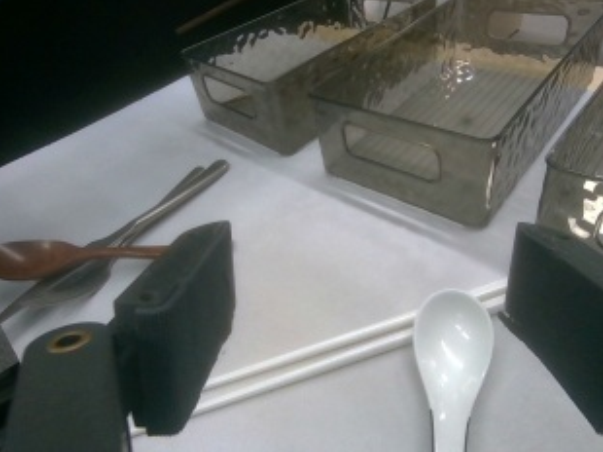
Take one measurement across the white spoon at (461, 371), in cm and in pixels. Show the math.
Actual span ≈ 3.3 cm
Edges: (421, 371), (485, 371)
Span in pixels = 485 - 421 = 64 px
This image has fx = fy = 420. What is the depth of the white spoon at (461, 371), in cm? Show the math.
Distance from the camera = focal length × actual span / span in pixels = 420 × 3.3 / 64 = 21.7 cm
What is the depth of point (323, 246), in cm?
31.5
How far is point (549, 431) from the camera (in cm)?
20.3
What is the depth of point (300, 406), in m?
0.230
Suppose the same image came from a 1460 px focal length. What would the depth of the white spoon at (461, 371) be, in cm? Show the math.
Distance from the camera = focal length × actual span / span in pixels = 1460 × 3.3 / 64 = 75.3 cm
